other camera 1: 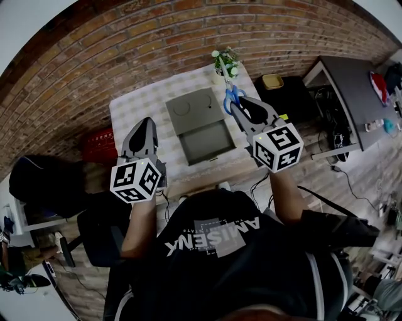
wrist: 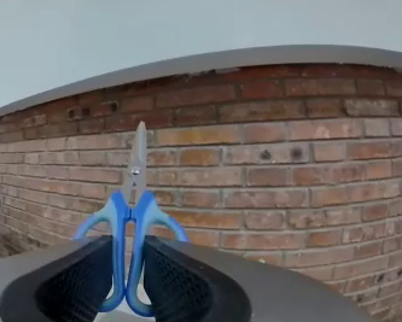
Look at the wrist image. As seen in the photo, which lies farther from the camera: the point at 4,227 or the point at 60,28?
Probably the point at 4,227.
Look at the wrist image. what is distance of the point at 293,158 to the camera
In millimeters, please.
508 mm or so.
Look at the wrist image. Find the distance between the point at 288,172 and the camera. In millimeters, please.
510 mm.
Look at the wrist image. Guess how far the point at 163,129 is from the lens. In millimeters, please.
I'd estimate 526 mm.
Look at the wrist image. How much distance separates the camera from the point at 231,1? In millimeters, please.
356 mm, roughly.
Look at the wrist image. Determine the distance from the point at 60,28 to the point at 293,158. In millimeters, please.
That's roughly 815 mm.
